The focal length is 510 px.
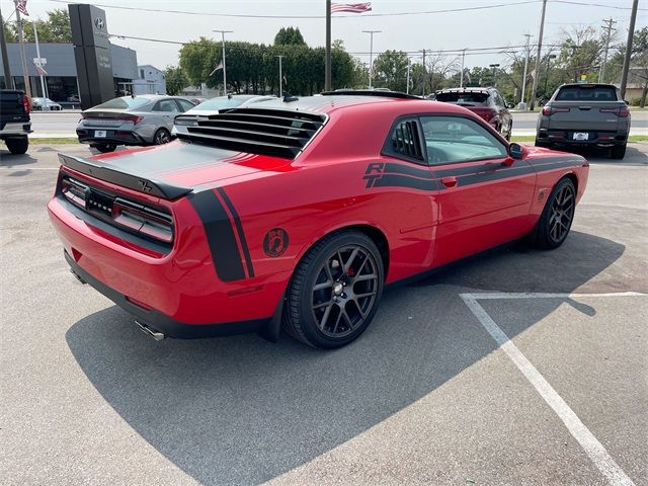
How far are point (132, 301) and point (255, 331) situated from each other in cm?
68

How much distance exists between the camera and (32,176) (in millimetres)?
9359

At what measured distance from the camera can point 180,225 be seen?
95.7 inches

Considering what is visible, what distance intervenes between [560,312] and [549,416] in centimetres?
143

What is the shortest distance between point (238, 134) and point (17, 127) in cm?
1016

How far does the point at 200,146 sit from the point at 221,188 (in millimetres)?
1279

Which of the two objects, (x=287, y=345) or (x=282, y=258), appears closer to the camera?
(x=282, y=258)

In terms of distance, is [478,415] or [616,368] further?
[616,368]

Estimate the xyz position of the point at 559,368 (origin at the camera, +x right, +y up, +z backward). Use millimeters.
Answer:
(1427, -758, -3117)

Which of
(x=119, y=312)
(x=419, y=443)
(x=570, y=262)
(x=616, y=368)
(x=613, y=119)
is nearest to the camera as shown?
(x=419, y=443)

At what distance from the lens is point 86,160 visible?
3240 mm

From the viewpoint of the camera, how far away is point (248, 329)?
2.81 metres

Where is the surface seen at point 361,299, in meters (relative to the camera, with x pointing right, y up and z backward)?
(0.25, -0.37, -3.41)

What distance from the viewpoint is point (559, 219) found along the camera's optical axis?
5.25m

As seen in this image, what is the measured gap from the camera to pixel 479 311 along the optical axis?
12.8 feet

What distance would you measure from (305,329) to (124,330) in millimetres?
1355

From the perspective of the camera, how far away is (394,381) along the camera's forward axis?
295 cm

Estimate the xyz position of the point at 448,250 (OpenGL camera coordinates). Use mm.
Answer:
(948, -58, -3932)

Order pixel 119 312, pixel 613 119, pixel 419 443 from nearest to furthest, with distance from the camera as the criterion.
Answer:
pixel 419 443
pixel 119 312
pixel 613 119

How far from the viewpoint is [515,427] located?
2.56 m

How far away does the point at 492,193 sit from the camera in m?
4.17

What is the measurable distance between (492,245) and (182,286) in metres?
2.92
